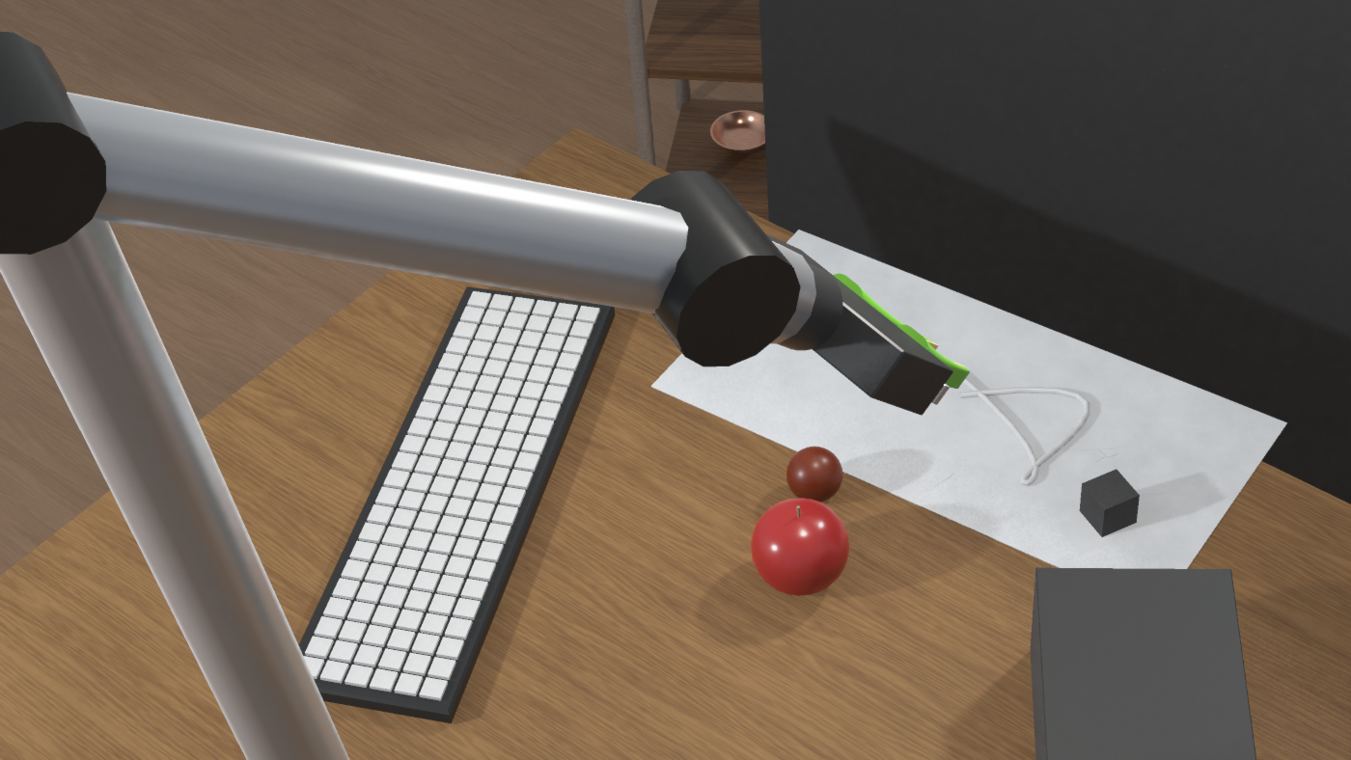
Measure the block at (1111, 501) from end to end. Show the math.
Real span ≈ 4.3 cm
Opposite edges: (1083, 514), (1136, 491)
Span in pixels = √((1136 - 1083)² + (514 - 491)²) = 58 px
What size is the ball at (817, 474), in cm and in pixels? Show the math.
Real span ≈ 4.2 cm
Opposite edges: (786, 474), (841, 474)
Span in pixels = 841 - 786 = 55 px
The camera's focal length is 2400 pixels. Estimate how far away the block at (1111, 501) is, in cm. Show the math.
Distance from the camera = focal length × real span / span in pixels = 2400 × 4.3 / 58 = 177.9 cm
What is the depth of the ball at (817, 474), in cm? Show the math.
Distance from the camera = focal length × real span / span in pixels = 2400 × 4.2 / 55 = 183.3 cm
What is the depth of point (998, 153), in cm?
227.2
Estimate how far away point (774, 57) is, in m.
2.405
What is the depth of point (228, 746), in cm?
171.5
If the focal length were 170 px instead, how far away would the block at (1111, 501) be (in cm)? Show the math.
Distance from the camera = focal length × real span / span in pixels = 170 × 4.3 / 58 = 12.6 cm
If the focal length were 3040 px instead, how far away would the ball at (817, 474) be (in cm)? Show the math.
Distance from the camera = focal length × real span / span in pixels = 3040 × 4.2 / 55 = 232.1 cm
